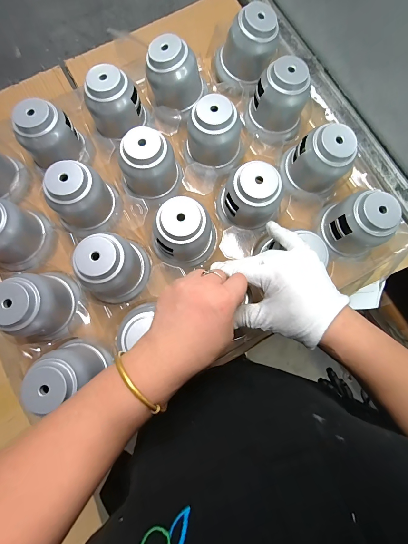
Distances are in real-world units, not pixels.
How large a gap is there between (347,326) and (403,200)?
401 millimetres

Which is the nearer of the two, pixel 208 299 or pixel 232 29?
pixel 208 299

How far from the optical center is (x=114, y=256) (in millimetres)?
304

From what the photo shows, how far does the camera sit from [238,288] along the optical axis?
0.788 ft

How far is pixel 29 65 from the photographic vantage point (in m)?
0.588

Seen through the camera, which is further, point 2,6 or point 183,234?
point 2,6

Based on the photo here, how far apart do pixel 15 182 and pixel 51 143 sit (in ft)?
0.270

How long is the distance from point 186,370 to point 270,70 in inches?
15.42

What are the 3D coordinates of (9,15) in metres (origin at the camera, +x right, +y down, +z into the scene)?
(-0.445, -0.587, 0.613)

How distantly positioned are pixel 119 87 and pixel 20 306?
0.310 metres

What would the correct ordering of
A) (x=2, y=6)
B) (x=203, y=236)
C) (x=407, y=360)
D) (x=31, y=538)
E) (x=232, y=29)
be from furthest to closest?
(x=2, y=6)
(x=232, y=29)
(x=203, y=236)
(x=407, y=360)
(x=31, y=538)

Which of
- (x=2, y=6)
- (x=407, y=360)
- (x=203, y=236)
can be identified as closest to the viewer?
(x=407, y=360)

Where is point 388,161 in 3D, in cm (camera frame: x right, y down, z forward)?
(35.8, -21.4, 51.9)

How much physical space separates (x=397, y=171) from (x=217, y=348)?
53.0 cm

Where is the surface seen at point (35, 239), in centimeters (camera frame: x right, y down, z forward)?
(-23.4, -4.5, 37.1)

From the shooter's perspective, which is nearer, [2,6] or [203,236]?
[203,236]

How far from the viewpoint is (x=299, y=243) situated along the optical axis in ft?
0.958

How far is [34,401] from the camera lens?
279 mm

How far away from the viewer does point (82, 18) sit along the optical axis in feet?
2.017

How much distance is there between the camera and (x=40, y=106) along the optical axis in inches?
13.69

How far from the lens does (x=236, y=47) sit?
401 millimetres

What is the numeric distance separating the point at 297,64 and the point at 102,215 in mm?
332

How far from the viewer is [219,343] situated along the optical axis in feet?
0.734
